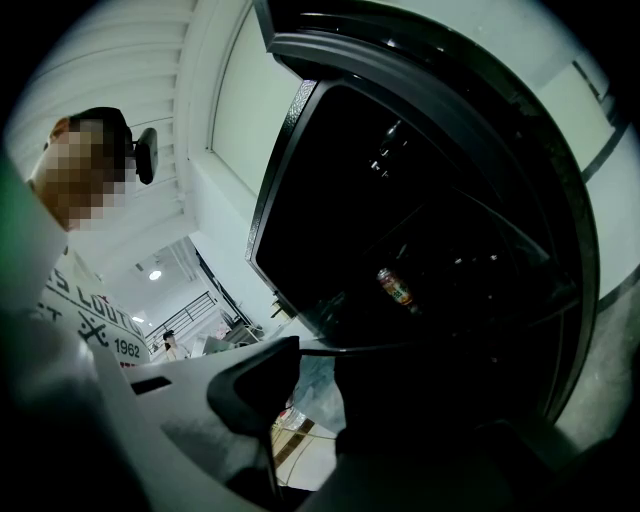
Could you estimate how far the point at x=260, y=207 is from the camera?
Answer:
Approx. 211 mm
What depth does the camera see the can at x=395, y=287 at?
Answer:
Approx. 360 mm
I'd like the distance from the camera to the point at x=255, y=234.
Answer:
Approx. 252 mm
